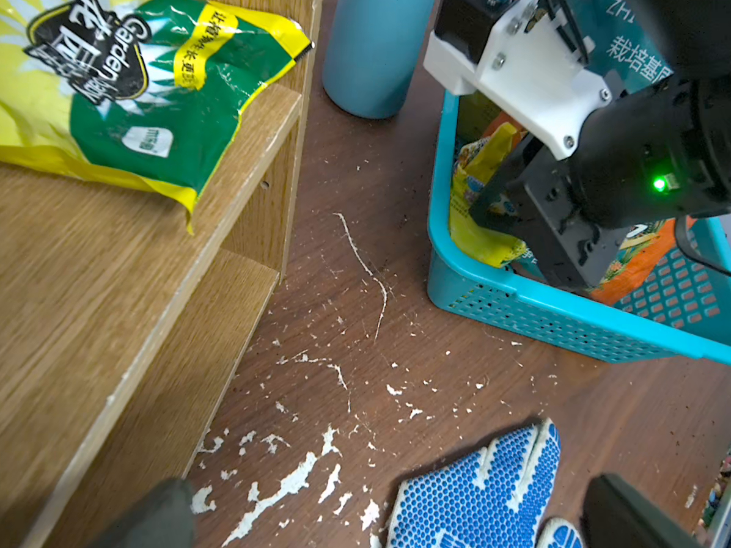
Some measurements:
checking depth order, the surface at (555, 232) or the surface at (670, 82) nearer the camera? the surface at (670, 82)
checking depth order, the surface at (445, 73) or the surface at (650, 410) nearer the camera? the surface at (445, 73)
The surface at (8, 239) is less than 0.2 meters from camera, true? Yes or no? yes
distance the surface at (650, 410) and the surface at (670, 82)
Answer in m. 0.310 meters
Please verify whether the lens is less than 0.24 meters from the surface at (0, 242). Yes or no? yes
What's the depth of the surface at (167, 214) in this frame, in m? 0.147 meters
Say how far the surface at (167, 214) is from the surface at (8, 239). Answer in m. 0.044 meters
